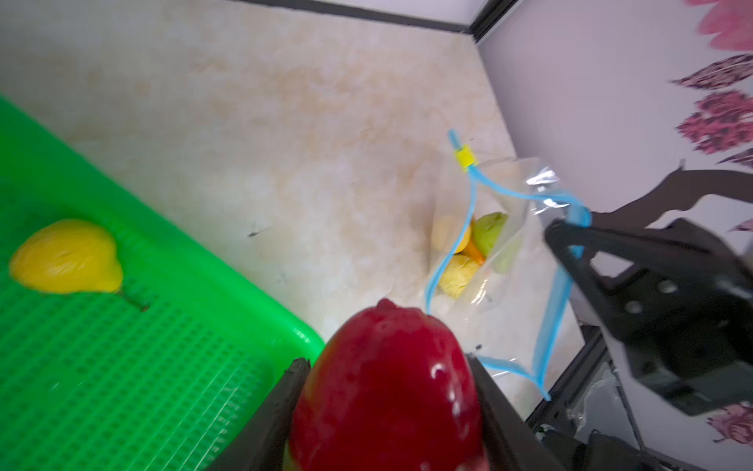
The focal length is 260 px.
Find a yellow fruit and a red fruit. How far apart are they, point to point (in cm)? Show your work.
Yellow fruit: pixel (461, 270), depth ≈ 37.2 cm
Red fruit: pixel (388, 411), depth ≈ 6.4 cm
Difference in the image plane ≈ 11.4 cm
Depth difference = 37.2 - 6.4 = 30.8 cm
Total distance = sqrt(difference in the image plane^2 + depth difference^2) = sqrt(11.4^2 + 30.8^2) = 32.8 cm
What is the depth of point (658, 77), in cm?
44.2
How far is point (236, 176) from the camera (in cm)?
30.7
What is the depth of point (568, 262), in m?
0.178
